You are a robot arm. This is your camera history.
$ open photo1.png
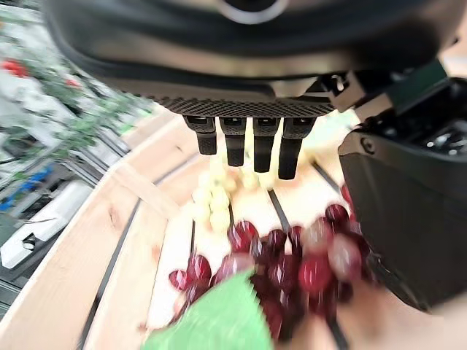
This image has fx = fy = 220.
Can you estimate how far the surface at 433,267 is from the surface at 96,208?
344 millimetres.

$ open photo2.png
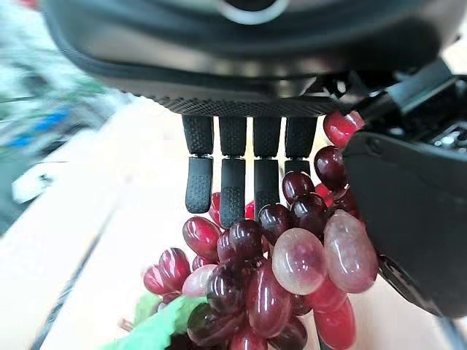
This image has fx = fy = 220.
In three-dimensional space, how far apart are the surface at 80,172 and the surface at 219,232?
223 millimetres.

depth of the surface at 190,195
125 millimetres.

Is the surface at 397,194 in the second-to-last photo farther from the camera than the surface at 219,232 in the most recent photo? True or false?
False.

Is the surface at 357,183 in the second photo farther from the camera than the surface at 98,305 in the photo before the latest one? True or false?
False.

